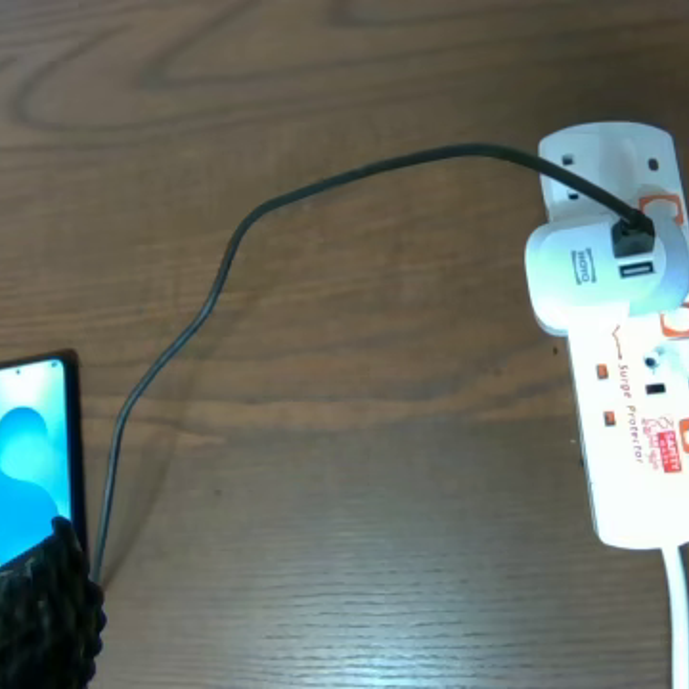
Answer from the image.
Should the hand be moved left or right to match up with the phone at 25,391?
Answer:
left
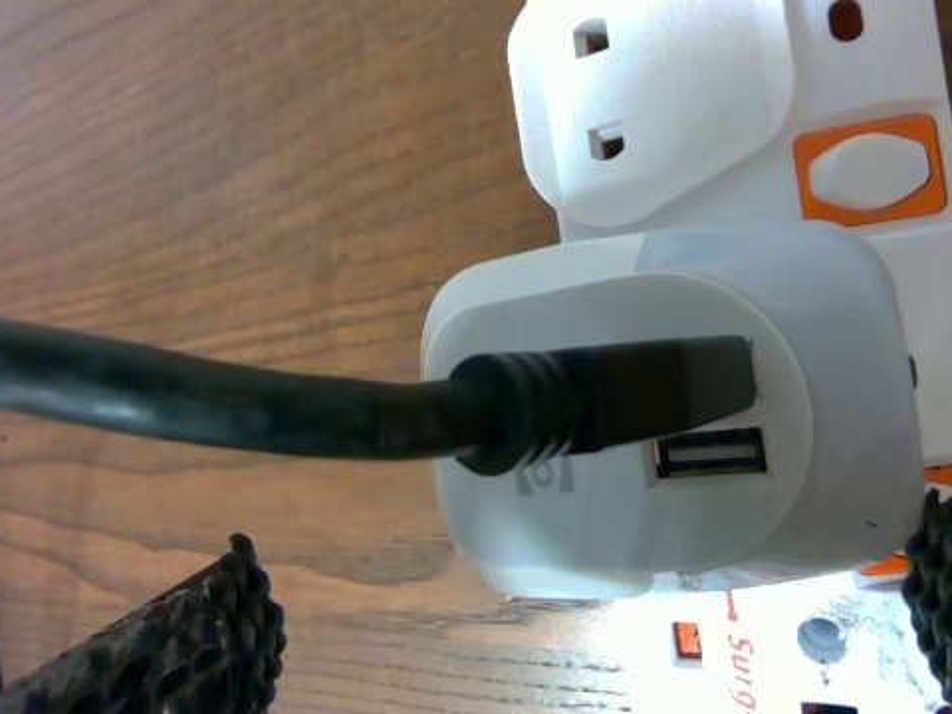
Should the hand be moved left or right to match up with the white adapter at 722,502?
Answer:
right
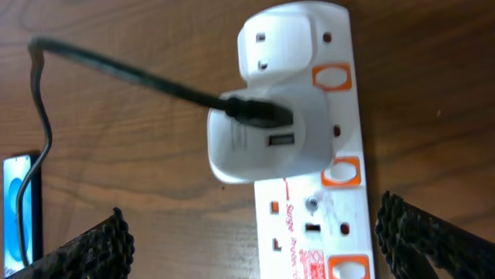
Should the hand be moved left or right to match up with the phone at 18,163?
Answer:
left
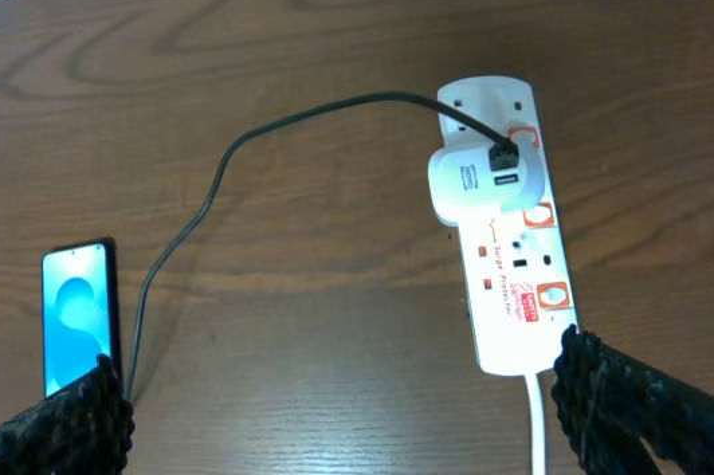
Should the hand be moved left or right to match up with the phone at 78,267?
Answer:
left
